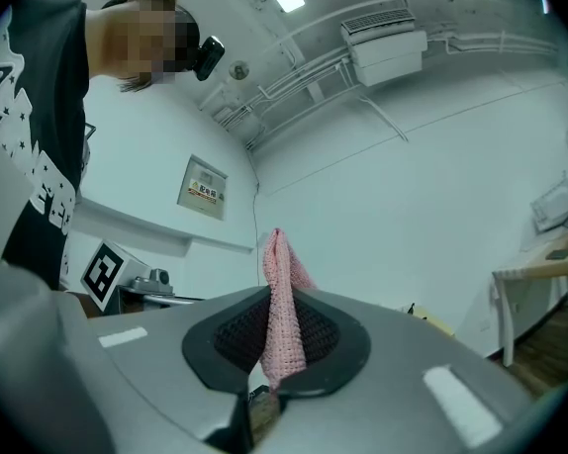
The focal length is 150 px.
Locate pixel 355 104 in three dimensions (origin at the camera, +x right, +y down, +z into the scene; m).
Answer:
(0.923, -1.512, 1.414)

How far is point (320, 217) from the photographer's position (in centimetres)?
136.3

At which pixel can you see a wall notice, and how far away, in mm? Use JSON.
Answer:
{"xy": [203, 194], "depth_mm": 1235}

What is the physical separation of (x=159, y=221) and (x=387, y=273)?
5.319 feet

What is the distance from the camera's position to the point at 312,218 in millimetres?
1403

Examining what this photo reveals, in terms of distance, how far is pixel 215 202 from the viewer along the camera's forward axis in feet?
4.36

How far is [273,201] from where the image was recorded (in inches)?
67.89

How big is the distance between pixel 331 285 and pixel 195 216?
1.23 metres

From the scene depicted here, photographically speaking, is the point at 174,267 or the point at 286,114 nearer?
the point at 174,267

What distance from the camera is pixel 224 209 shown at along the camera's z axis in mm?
1394

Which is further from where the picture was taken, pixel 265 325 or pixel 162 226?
pixel 162 226

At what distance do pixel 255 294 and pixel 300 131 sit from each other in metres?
2.20

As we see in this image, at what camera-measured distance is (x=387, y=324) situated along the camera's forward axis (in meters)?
0.05

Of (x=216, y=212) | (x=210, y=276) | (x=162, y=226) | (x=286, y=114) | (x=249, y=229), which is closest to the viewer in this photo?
(x=162, y=226)

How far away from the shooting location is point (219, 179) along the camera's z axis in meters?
1.45

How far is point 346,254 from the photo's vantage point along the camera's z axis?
3.790 ft

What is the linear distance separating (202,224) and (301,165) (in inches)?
48.29

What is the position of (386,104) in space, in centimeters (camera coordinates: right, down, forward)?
(120.3, -137.2, 119.0)
